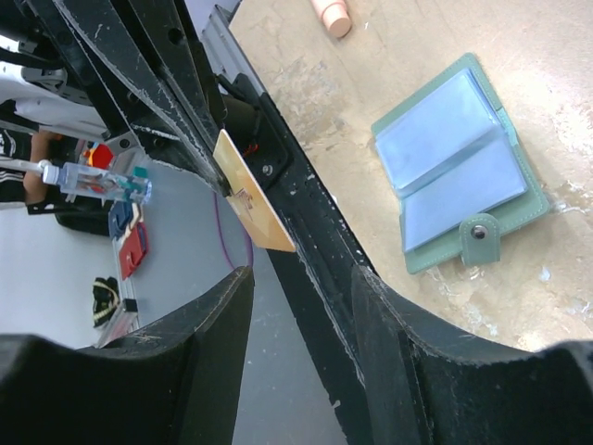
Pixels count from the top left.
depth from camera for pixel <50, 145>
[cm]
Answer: Around 145.7 centimeters.
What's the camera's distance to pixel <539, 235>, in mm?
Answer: The depth is 243 millimeters.
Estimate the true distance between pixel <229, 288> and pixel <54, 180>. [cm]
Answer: Roughly 67.5 centimeters.
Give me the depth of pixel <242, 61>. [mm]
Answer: 551 millimeters or so.
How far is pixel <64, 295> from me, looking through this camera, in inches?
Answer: Approximately 91.6 inches.
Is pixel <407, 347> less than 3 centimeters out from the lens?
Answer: no
